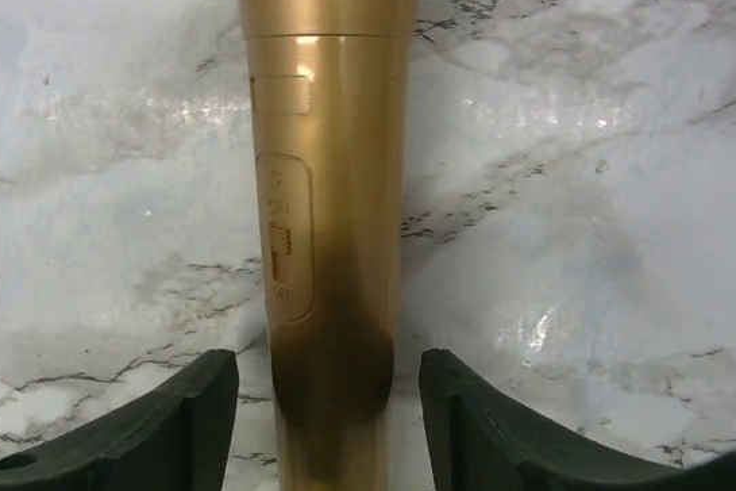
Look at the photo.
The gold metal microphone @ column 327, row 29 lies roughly 9 centimetres from the fingertips.
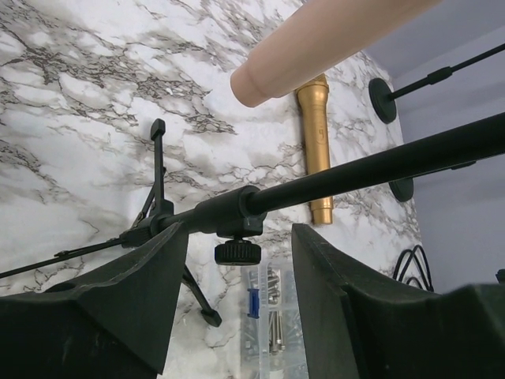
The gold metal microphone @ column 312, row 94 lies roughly 35 centimetres from the fingertips.
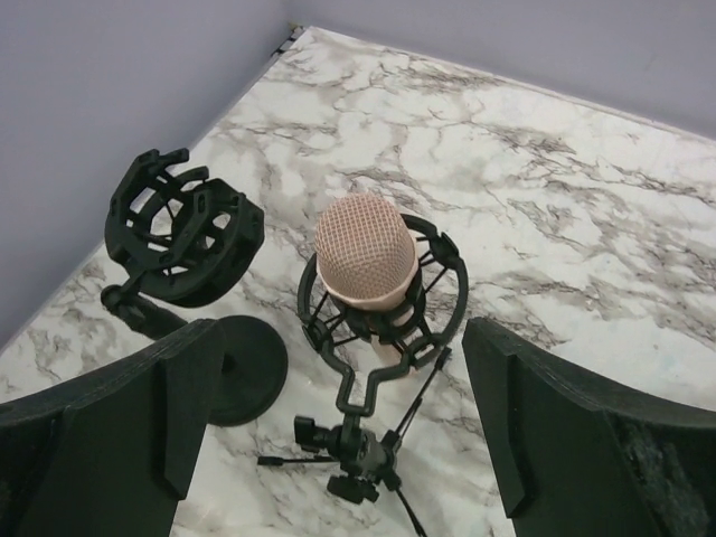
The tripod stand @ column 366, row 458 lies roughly 11 centimetres from the fingertips.
